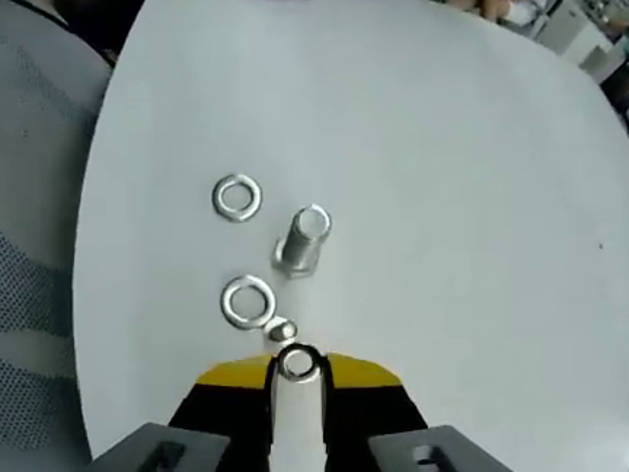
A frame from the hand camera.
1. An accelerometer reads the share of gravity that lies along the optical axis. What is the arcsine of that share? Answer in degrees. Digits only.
67
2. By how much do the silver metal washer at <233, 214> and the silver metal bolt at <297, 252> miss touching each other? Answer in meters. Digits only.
0.027
